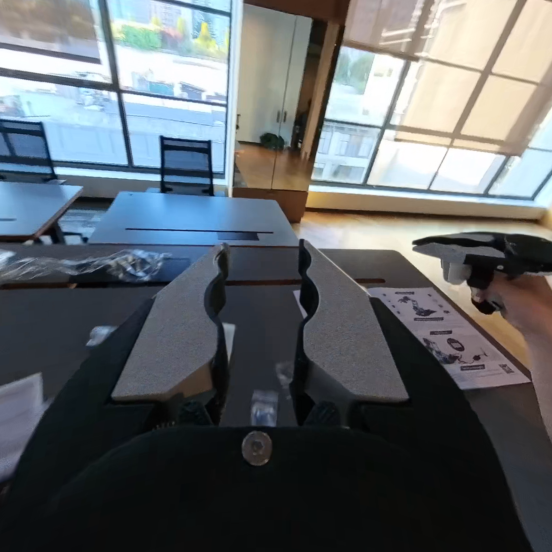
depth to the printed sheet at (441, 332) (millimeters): 612
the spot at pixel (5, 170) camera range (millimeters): 1938
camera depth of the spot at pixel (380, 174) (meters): 4.067
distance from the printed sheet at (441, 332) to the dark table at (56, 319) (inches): 31.4
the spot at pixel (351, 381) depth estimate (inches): 2.7
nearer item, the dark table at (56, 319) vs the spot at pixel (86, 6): dark table at (56, 319)
